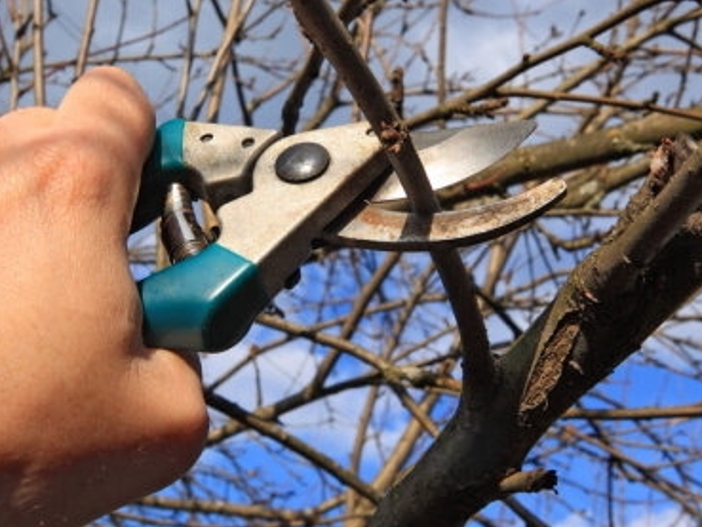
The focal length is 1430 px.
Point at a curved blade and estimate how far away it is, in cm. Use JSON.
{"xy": [444, 223], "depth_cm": 40.7}
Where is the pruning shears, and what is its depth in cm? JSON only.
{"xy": [295, 214], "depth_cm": 42.6}
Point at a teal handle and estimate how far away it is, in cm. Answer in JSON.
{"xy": [202, 301], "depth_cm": 39.0}
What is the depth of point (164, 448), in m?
0.362
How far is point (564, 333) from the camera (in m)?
0.387
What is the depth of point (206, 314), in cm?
38.9
